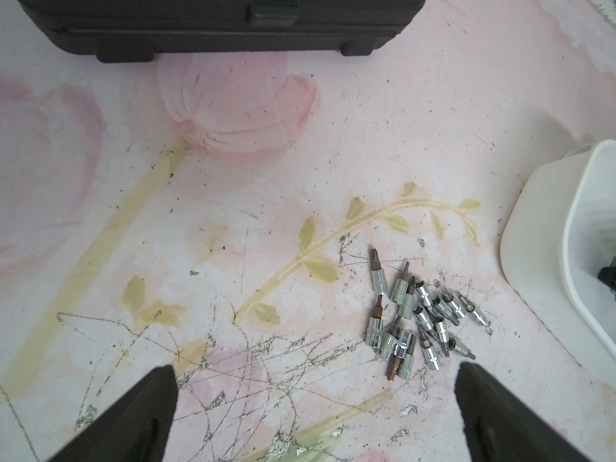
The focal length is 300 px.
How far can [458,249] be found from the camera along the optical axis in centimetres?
27.6

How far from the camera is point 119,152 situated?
179 mm

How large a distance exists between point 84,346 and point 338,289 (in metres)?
0.157

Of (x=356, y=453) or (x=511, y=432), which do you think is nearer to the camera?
(x=511, y=432)

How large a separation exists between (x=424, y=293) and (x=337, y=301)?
0.077 meters

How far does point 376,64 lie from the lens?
250 millimetres

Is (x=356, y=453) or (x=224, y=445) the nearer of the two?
(x=224, y=445)

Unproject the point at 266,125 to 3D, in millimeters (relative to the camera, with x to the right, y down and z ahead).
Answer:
(-30, -72, 212)

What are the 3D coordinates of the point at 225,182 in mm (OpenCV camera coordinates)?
(-55, -31, 201)

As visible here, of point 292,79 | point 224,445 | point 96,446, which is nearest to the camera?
point 96,446

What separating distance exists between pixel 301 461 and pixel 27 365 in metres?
0.171

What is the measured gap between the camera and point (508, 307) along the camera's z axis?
0.297 m

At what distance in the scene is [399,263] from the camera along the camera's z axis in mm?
251

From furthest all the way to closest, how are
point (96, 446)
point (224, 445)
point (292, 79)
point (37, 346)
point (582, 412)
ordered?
1. point (582, 412)
2. point (292, 79)
3. point (224, 445)
4. point (37, 346)
5. point (96, 446)

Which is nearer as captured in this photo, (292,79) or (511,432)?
(511,432)

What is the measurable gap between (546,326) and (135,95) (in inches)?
16.06

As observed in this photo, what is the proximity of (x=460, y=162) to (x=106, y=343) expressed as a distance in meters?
0.306

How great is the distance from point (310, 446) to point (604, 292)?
39.0cm

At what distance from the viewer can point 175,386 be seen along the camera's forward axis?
10.3cm

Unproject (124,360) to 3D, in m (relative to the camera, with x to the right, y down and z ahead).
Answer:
(-0.104, 0.068, 0.178)

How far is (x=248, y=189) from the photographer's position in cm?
20.6

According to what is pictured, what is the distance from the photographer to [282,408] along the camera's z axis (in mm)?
210

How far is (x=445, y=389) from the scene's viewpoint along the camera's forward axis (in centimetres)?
26.4
